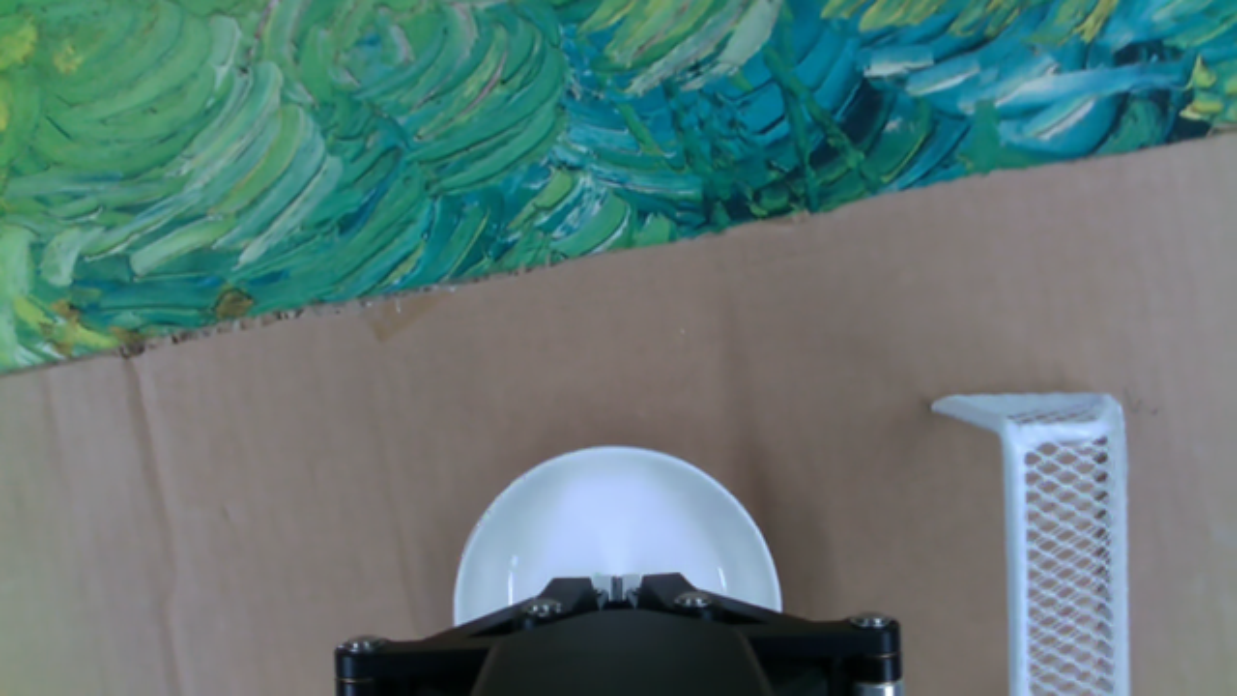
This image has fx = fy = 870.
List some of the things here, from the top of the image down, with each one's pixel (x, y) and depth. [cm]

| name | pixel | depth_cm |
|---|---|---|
| white mesh metal rack | [1064, 455] | 27.9 |
| white bowl | [617, 511] | 28.3 |

